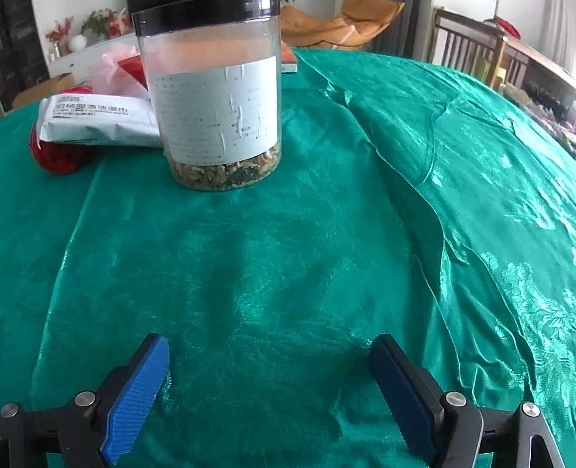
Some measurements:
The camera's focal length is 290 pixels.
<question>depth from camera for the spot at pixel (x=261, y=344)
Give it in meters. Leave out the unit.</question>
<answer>0.114</answer>
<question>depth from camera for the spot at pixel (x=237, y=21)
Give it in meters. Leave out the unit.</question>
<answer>0.111</answer>
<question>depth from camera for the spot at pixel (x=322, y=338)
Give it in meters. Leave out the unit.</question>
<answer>0.117</answer>
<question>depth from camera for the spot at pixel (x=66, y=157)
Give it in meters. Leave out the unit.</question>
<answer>0.187</answer>
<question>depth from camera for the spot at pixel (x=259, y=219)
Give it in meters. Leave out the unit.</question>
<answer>0.163</answer>
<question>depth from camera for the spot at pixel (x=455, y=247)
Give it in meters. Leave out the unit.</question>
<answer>0.154</answer>
